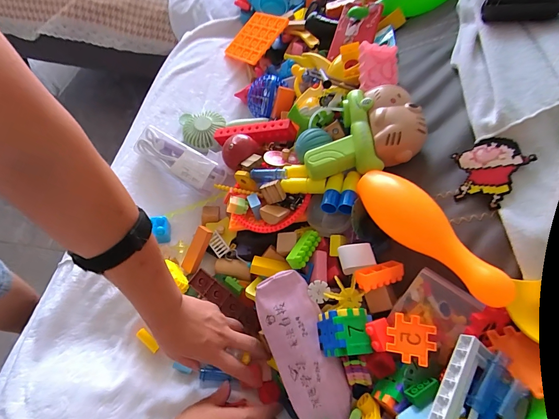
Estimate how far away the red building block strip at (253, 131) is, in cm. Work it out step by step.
Edge pixels: (214, 138), (297, 129)
Actual span ≈ 14.9 cm
Span in pixels = √((297 - 214)² + (138 - 129)²) = 83 px
Focal length ≈ 320 px
Distance = focal length · actual span / span in pixels = 320 · 14.9 / 83 = 57.4 cm
